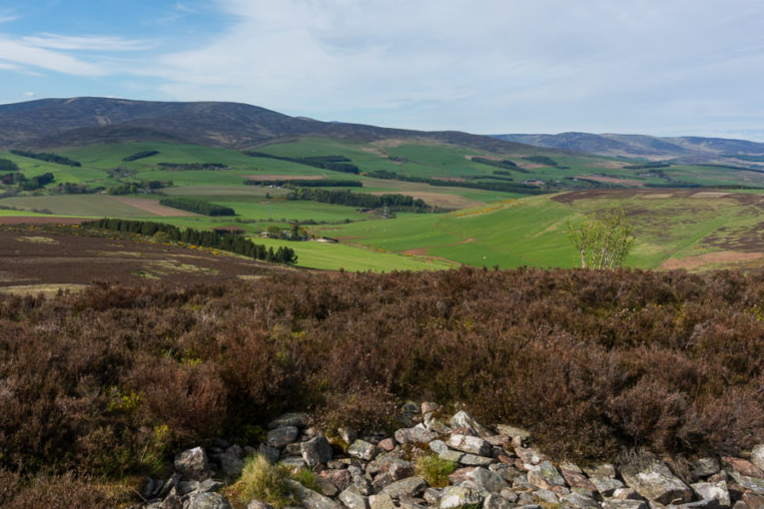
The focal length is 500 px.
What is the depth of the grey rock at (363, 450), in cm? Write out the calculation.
Edge pixels: (349, 445), (376, 455)
Actual size ≈ 36.0 cm
Apparent size = √((376 − 349)² + (455 − 445)²) = 29 px
Distance from the camera = focal length × actual size / apparent size = 500 × 36.0 / 29 = 620.7 cm
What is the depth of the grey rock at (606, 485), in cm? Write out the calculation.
Edge pixels: (589, 478), (623, 484)
Actual size ≈ 38.1 cm
Apparent size = √((623 − 589)² + (484 − 478)²) = 35 px
Distance from the camera = focal length × actual size / apparent size = 500 × 38.1 / 35 = 544.3 cm
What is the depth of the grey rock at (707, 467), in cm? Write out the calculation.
Edge pixels: (691, 468), (721, 468)
Actual size ≈ 33.5 cm
Apparent size = 721 − 691 = 30 px
Distance from the camera = focal length × actual size / apparent size = 500 × 33.5 / 30 = 558.3 cm
